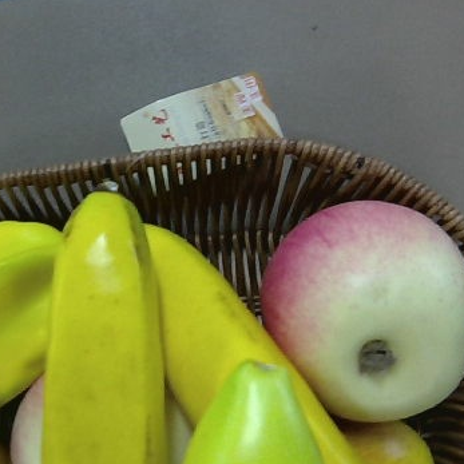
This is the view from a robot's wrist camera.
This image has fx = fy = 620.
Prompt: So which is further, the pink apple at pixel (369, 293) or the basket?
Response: The basket.

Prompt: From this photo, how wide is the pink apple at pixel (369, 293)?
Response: ~7.1 cm.

